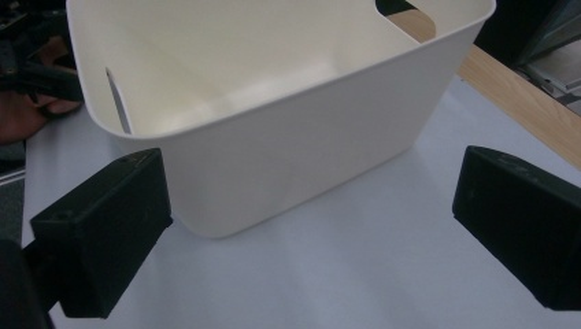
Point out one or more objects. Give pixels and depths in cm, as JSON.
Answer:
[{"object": "bin", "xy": [288, 158], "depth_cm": 19.1}]

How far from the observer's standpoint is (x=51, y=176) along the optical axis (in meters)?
0.301

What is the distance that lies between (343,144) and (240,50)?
0.560 ft

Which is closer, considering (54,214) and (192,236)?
(54,214)

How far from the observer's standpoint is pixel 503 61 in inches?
53.63

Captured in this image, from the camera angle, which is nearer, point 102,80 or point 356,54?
point 102,80

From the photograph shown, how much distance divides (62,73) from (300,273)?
0.245 m

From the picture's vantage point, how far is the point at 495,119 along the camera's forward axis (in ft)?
1.078

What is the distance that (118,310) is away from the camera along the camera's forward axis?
0.226m

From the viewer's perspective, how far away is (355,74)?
15.7 centimetres

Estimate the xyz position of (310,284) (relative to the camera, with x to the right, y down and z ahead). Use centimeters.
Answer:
(1.7, 9.3, 23.3)

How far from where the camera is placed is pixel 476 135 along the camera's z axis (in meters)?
0.317

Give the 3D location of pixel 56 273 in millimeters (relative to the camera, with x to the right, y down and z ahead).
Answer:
(-46, 21, 58)

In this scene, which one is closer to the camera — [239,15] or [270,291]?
[270,291]

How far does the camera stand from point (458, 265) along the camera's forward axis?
239mm

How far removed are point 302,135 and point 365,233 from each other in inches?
4.89

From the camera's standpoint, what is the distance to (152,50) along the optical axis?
0.877ft

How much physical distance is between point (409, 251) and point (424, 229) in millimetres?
26
